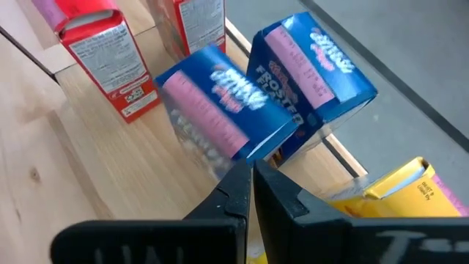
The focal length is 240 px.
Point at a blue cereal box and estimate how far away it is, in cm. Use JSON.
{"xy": [300, 67], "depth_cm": 13.4}
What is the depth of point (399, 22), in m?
1.523
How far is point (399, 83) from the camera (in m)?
1.346
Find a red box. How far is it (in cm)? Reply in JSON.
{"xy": [189, 19], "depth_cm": 17.5}
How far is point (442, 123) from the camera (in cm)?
126.9
